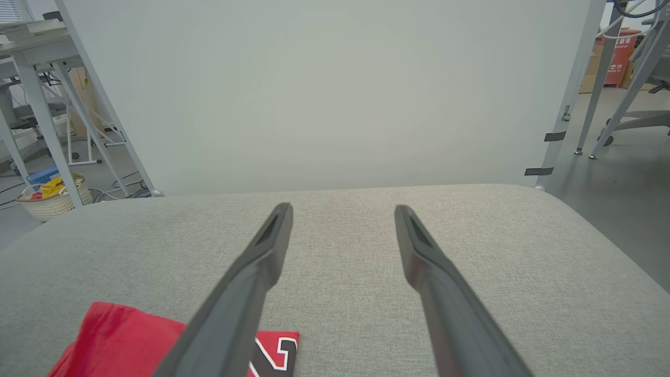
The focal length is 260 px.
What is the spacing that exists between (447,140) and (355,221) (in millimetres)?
381

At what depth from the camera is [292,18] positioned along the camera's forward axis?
0.541 metres

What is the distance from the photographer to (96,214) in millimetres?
527

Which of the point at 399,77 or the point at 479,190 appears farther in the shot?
the point at 399,77

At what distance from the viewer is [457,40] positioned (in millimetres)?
521

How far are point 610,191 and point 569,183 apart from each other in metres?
0.156

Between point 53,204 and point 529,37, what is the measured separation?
1974mm

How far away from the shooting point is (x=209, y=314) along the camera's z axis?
0.197ft

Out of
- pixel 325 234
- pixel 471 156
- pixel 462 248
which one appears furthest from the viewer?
pixel 471 156

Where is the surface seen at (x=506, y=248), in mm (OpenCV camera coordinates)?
(226, 79, 330)

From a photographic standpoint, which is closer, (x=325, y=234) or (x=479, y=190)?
(x=325, y=234)

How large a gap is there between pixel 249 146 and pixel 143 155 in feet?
1.258

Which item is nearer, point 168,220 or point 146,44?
point 168,220

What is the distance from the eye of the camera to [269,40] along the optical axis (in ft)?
1.877

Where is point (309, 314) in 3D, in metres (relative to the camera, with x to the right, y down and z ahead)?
(-0.027, 0.136, 0.275)

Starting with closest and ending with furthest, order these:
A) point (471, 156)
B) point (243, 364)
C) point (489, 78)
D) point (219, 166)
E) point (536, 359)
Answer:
point (243, 364) < point (536, 359) < point (489, 78) < point (471, 156) < point (219, 166)

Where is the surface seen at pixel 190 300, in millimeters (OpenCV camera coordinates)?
(-172, 134, 303)

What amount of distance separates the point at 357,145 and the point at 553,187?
109.9 cm

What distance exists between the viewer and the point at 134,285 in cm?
33.2

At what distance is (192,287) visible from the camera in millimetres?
319

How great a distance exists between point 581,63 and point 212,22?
80.8 centimetres

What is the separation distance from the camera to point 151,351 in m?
0.219

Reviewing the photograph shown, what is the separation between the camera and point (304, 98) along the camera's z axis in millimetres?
630
